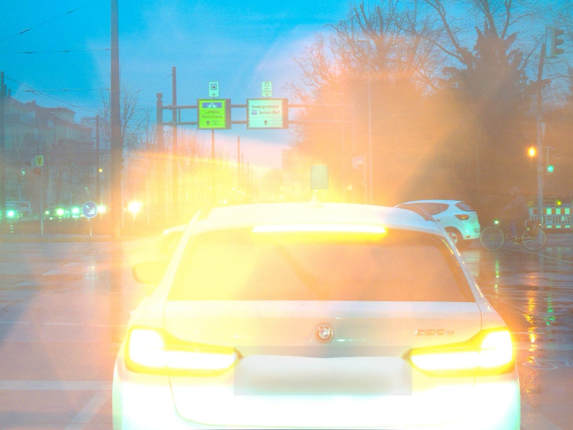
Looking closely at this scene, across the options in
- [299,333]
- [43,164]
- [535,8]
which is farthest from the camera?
[43,164]

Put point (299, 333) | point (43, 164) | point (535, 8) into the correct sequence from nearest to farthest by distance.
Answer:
1. point (299, 333)
2. point (535, 8)
3. point (43, 164)

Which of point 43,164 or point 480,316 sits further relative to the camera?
point 43,164

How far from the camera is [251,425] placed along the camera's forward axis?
15.9ft

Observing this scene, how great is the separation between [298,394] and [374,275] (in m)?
0.55

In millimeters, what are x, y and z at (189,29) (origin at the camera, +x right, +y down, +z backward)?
(-5409, -10293, -68652)

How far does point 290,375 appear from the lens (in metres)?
4.84

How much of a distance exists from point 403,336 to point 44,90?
148 feet

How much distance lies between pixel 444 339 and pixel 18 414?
1.69 metres

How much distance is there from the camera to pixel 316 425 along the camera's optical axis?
190 inches

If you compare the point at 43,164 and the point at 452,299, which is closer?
the point at 452,299

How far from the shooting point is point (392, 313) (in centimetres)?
486

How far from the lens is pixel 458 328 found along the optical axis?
4.87m

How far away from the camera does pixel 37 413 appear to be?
4786 millimetres

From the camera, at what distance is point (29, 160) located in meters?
48.6

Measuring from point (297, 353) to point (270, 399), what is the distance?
211 mm

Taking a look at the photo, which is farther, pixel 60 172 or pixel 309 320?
pixel 60 172

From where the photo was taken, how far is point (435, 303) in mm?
4878

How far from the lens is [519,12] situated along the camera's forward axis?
16.7m

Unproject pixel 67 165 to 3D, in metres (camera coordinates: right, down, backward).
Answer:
(-8.72, -1.98, -48.89)

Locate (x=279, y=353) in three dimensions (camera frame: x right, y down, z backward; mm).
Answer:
(-28, 543, -4855)

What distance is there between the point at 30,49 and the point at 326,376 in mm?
45271

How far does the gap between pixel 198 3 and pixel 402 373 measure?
2563 inches
